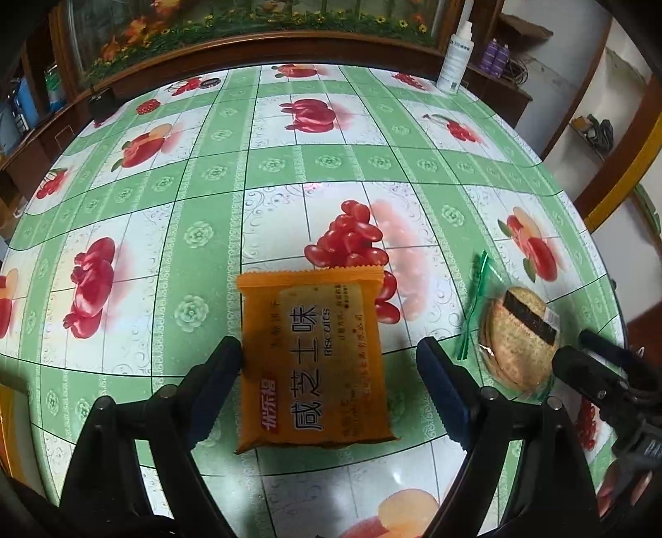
Input: Identify whichever of the biscuit pack located at [315, 364] and the bench located at [207, 174] lies farther from the camera.
Output: bench
Input: Identify whichever of the surface at [536, 210] and the surface at [377, 447] lies farther from the camera.
Output: surface at [536, 210]
Input: Identify whichever of the surface at [203, 98] and the surface at [358, 271] lies farther from the camera.
Output: surface at [203, 98]
Input: Identify whichever of the surface at [473, 278] and the surface at [250, 65] lies farther from the camera.
Output: surface at [250, 65]
